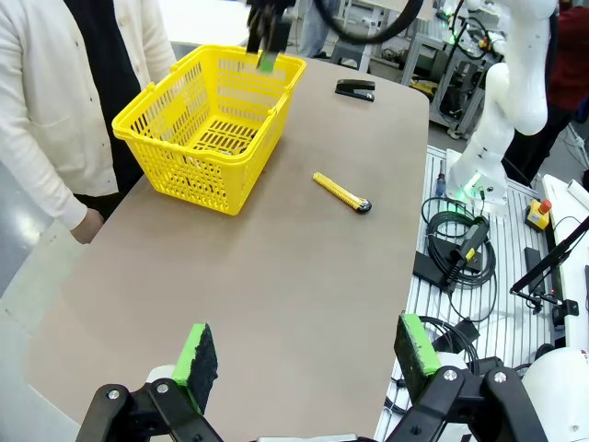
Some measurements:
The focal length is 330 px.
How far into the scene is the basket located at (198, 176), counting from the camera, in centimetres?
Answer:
53.6
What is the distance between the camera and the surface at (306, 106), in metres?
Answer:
0.878
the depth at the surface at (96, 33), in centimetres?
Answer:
49.4
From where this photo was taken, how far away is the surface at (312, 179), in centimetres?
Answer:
71.7
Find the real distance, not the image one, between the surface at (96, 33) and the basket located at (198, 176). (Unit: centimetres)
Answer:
37.2
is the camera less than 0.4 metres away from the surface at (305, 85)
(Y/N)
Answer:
N
